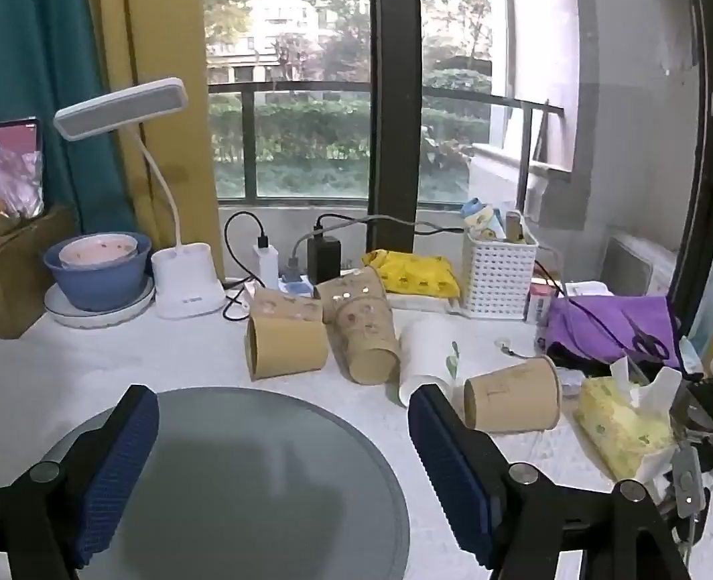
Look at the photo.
Query: Camera-to-point at (333, 336) range? (Unit: mm)
Result: 514 mm
Query: I'm checking: the round grey mat at pixel (248, 483) further than 100 mm from the camera?
Result: yes
Query: Checking: how far is the point at (129, 80) from my camera right now? (Unit: mm)
Result: 434 mm
Query: Along the viewing direction, how far away is the white paper cup at pixel (426, 356)? (Unit: mm)
Result: 385 mm
